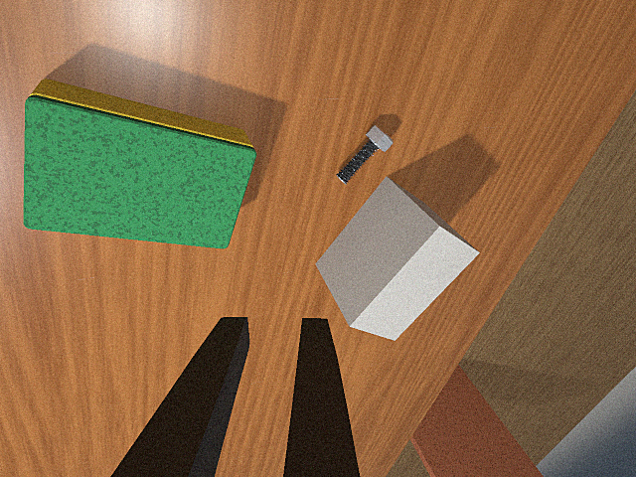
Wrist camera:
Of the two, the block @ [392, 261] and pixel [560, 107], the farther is pixel [560, 107].
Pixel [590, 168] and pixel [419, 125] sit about 193 cm from each other.
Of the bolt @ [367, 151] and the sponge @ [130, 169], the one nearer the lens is the sponge.
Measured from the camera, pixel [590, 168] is 181 cm away.
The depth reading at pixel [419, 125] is 30 cm.
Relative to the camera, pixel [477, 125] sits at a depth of 32 cm.
